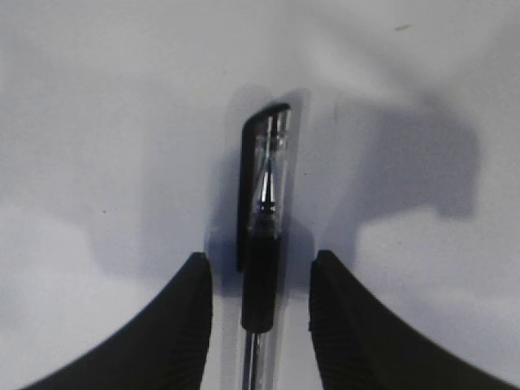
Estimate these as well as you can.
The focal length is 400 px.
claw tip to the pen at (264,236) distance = 1 cm
